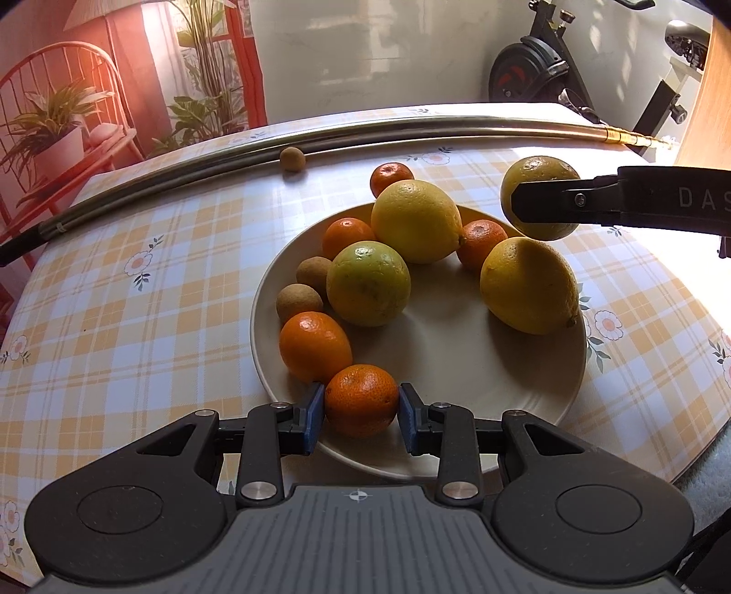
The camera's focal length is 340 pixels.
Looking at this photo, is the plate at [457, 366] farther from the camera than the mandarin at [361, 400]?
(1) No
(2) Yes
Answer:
(2) Yes
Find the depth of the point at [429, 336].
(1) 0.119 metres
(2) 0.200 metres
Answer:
(2) 0.200 metres
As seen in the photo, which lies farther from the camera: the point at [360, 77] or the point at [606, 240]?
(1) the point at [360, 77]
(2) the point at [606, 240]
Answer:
(1) the point at [360, 77]
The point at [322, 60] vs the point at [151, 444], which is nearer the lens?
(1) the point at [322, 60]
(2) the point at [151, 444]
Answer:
(2) the point at [151, 444]
